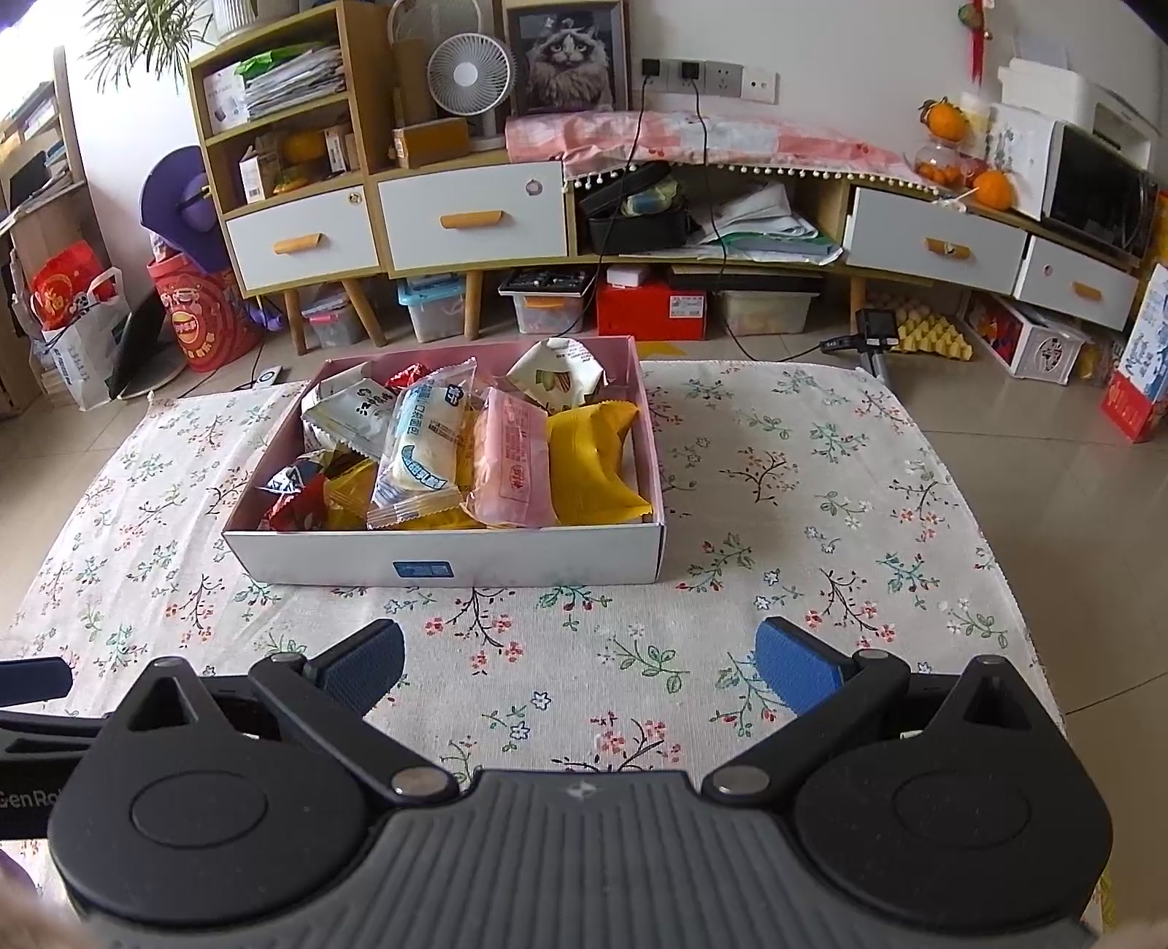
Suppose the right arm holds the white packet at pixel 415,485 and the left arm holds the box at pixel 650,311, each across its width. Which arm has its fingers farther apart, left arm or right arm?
left arm
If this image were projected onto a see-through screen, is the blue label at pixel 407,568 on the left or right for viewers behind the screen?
right
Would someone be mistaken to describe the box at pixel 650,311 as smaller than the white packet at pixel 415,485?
yes
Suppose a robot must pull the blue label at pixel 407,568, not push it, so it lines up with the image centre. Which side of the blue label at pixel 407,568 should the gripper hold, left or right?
right
